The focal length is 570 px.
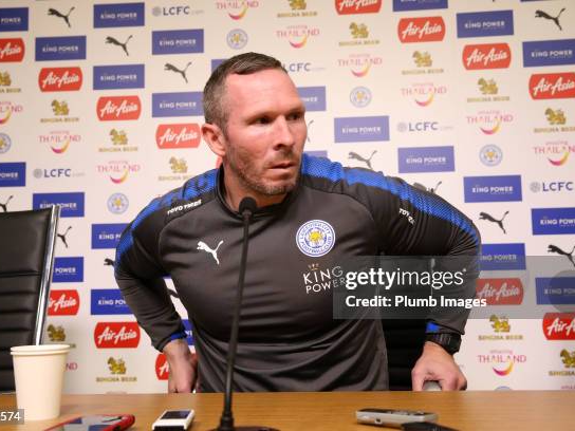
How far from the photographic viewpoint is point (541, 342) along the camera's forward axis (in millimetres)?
3007

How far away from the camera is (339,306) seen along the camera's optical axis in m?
1.48

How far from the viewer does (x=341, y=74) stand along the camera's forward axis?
316 cm

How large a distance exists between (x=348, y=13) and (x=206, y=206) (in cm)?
204

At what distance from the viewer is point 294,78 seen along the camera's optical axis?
3.15 m

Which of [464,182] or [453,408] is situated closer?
[453,408]

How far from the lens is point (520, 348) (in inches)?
118

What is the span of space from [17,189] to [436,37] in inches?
98.1

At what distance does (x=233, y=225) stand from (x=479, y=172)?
77.1 inches

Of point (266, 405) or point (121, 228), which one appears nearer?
point (266, 405)

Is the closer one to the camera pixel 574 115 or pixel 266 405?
pixel 266 405

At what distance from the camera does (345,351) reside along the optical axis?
1.47 metres

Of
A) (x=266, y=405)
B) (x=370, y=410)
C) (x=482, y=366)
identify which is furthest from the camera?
(x=482, y=366)

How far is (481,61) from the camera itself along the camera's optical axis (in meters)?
3.12

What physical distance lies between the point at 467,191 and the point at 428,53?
79 cm

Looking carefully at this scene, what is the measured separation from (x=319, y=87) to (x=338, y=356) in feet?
6.58

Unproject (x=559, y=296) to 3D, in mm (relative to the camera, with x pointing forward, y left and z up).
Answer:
(3039, -1438, -427)

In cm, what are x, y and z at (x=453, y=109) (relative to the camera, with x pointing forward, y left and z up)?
(311, -90, 58)

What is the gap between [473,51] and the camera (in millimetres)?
3127

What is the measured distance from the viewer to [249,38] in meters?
3.20

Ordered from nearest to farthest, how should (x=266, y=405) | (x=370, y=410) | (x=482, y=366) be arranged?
(x=370, y=410), (x=266, y=405), (x=482, y=366)

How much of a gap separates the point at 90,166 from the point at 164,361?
1170 millimetres

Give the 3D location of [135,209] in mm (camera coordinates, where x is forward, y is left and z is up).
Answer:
(3142, 843, 32)
